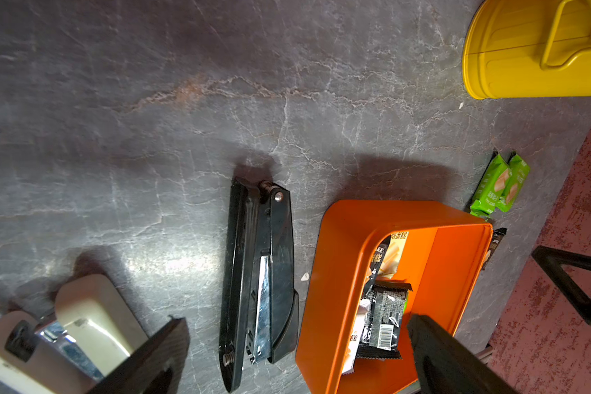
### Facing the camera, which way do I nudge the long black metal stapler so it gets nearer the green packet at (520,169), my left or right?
left

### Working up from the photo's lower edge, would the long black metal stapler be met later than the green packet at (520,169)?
no

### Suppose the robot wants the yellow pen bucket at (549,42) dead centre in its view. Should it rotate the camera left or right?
right

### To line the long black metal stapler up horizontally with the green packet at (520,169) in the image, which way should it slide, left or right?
right

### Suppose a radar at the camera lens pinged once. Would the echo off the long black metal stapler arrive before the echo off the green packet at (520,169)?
yes

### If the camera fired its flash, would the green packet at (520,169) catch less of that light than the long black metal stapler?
yes

